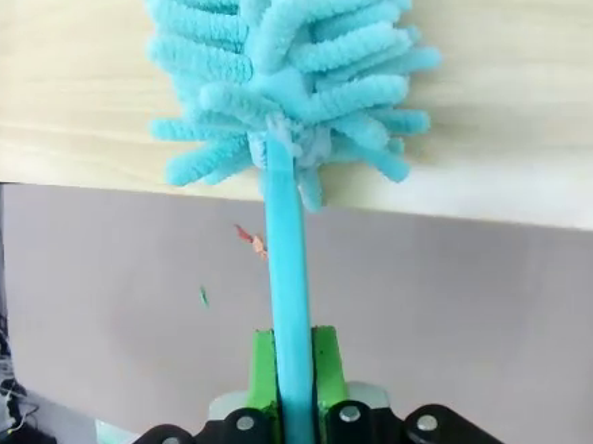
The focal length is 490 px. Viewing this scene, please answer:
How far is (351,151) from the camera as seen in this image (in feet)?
0.45

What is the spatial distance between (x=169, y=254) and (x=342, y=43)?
0.54 m

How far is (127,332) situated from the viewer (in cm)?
65.4

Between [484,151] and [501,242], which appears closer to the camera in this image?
[484,151]

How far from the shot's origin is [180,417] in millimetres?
638

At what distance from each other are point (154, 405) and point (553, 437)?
1.751 feet

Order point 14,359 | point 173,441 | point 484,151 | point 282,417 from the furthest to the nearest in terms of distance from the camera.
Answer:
point 14,359 → point 484,151 → point 282,417 → point 173,441

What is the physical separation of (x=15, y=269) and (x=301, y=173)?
769 millimetres

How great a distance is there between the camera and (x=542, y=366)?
47.7cm

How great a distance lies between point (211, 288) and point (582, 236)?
17.37 inches

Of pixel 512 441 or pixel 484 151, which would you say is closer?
pixel 484 151

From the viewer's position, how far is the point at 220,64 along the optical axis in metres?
0.12

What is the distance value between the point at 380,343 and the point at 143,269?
32.5 centimetres

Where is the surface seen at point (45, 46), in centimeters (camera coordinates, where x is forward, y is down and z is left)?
(23.1, -9.6, 13.8)

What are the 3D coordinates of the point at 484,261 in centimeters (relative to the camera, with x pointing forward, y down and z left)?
(49.3, 4.2, -20.0)

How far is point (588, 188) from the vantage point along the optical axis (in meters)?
0.16

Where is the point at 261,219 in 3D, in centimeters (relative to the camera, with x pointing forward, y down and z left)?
(57.2, -0.3, 4.1)

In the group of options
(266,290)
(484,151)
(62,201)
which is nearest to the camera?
(484,151)

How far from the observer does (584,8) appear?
5.88 inches

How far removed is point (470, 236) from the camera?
496mm

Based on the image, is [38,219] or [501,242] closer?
[501,242]

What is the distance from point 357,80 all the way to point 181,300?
54.4 centimetres

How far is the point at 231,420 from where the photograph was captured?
4.06 inches
